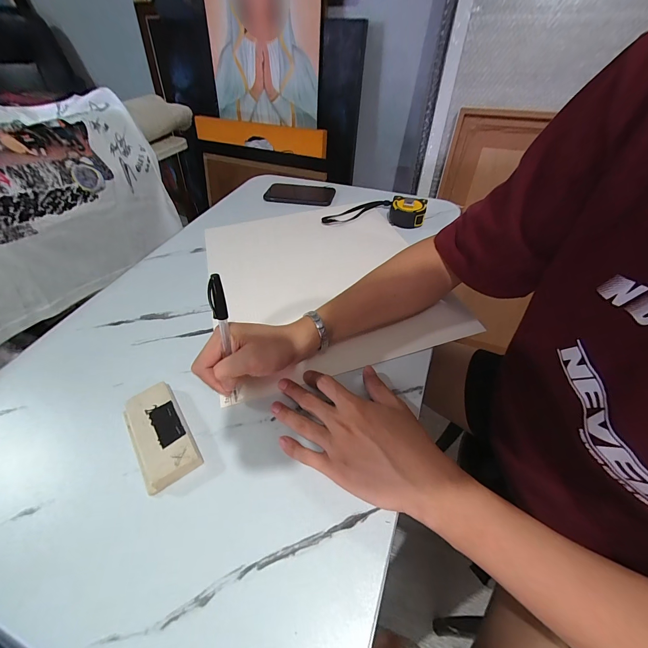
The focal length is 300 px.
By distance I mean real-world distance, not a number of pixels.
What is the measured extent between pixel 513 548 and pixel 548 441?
0.530ft

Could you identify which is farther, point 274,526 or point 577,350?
point 577,350

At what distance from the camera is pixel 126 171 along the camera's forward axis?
60.2 centimetres

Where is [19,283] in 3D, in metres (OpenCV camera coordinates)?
(-0.494, -0.065, 0.492)

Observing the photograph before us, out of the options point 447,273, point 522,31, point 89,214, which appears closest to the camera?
point 447,273

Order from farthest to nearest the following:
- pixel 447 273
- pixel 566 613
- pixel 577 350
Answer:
pixel 447 273
pixel 577 350
pixel 566 613

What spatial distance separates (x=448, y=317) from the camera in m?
0.421

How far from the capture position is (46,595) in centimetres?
23.9

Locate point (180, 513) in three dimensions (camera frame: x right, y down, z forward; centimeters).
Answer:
(-13.0, 17.2, 27.3)

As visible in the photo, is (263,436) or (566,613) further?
(263,436)

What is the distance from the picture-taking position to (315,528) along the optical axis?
26.2cm

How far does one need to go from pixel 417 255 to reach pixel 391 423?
0.216m

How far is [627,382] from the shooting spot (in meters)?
0.242

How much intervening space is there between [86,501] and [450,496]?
32.4 centimetres

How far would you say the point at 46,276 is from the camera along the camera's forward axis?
52.4 centimetres

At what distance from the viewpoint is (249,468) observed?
0.295 metres

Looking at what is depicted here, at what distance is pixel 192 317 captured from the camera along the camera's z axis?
42.9cm

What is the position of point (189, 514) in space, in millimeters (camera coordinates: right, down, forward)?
(-121, 171, 273)

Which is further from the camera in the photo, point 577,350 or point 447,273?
point 447,273

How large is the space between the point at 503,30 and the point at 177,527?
1.171m

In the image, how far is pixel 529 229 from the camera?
10.97 inches

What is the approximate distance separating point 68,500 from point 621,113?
0.529 m

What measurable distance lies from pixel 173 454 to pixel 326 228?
45.5cm
